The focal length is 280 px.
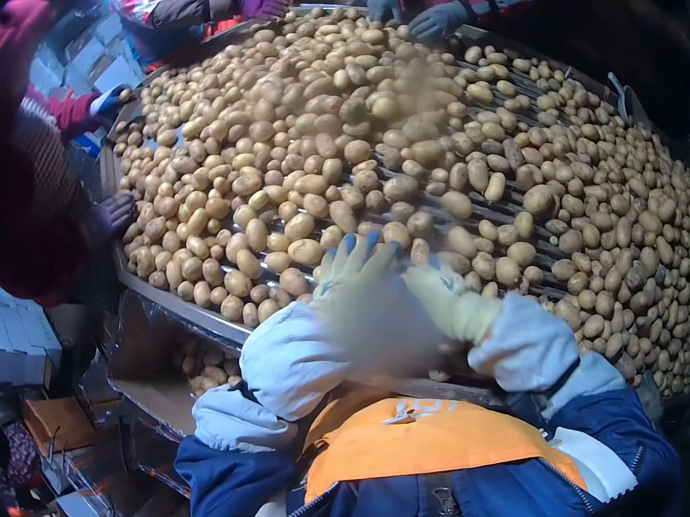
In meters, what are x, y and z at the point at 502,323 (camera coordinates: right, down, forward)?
(0.179, 0.074, 0.283)

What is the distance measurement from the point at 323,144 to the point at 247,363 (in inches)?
16.10

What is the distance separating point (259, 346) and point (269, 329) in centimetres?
3.1

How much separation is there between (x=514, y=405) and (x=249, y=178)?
57.6cm

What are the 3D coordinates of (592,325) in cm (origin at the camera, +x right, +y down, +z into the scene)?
(44.8, 12.5, 35.9)

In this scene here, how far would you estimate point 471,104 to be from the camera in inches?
21.92

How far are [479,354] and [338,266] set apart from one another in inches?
8.70

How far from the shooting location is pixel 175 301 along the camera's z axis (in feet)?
1.571

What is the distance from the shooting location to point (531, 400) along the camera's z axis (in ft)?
0.885

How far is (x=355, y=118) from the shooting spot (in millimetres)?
514

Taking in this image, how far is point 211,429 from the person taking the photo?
0.832 feet

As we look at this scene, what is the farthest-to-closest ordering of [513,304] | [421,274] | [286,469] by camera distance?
[421,274]
[513,304]
[286,469]

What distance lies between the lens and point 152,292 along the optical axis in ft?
1.582

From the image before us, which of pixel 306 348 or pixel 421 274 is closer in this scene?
pixel 306 348

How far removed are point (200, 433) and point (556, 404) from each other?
0.427 meters

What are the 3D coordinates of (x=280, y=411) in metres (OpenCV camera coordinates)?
(-0.074, 0.171, 0.280)

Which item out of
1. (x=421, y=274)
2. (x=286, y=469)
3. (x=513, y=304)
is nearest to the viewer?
(x=286, y=469)

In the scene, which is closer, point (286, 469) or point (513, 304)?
point (286, 469)

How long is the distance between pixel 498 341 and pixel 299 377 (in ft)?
0.742

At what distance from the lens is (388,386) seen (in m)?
0.411

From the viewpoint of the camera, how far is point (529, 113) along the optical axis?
563 mm

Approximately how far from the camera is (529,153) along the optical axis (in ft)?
1.649
